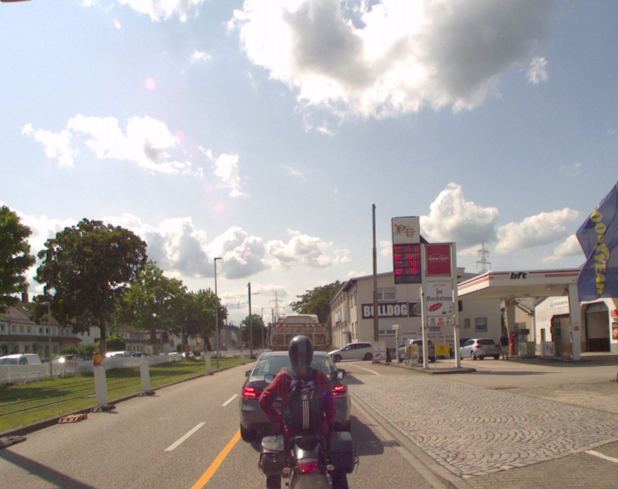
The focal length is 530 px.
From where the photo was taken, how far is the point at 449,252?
85.7ft

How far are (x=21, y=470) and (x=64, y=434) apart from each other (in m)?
3.40

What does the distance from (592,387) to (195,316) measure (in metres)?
63.1

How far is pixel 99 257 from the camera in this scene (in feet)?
127

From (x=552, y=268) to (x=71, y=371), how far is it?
29.8 meters

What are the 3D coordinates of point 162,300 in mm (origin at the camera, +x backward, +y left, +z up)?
(-56957, 16061, -6135)

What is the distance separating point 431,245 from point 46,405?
59.8ft

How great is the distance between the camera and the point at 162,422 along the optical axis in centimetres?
1080

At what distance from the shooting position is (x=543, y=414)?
9582 mm

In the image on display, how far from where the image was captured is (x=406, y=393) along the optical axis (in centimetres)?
1481

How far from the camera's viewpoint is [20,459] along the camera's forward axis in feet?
24.6

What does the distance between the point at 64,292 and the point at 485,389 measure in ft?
114

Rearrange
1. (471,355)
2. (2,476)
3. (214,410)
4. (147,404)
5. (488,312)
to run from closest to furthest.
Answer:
(2,476) < (214,410) < (147,404) < (471,355) < (488,312)

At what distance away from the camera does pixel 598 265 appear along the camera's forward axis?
1710 cm

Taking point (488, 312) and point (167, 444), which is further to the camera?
point (488, 312)

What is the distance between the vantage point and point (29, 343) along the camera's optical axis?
63450mm

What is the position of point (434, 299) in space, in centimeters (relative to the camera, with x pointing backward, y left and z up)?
(-2576, -603, -269)

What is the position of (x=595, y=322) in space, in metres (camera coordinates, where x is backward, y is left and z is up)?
(-42.29, -22.68, -6.21)

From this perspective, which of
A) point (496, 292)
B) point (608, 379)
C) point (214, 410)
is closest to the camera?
point (214, 410)

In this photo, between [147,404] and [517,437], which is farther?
[147,404]

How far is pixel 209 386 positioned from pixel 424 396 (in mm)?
9773

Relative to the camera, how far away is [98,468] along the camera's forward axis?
6.42 m

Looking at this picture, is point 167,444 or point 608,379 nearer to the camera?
point 167,444
